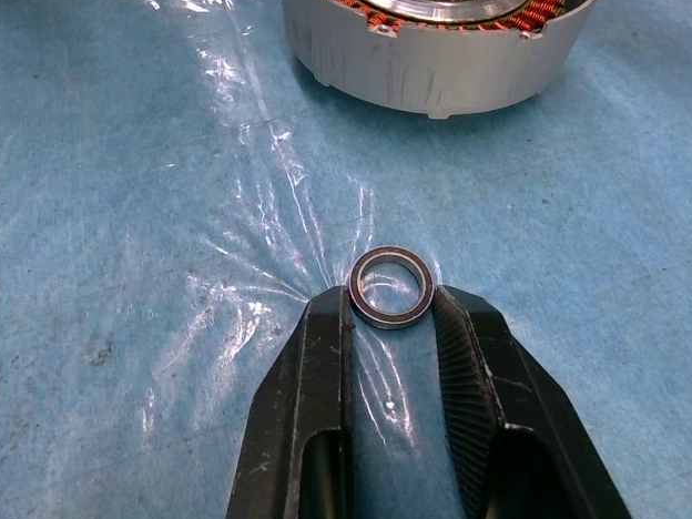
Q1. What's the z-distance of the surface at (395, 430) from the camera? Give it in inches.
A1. roughly 3.5 inches

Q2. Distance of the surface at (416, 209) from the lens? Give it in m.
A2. roughly 0.119 meters

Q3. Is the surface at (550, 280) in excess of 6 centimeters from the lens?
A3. yes

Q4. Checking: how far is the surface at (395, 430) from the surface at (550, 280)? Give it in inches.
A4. roughly 2.2 inches

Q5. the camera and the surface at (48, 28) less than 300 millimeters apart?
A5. yes

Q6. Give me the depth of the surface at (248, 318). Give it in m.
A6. roughly 0.101 meters

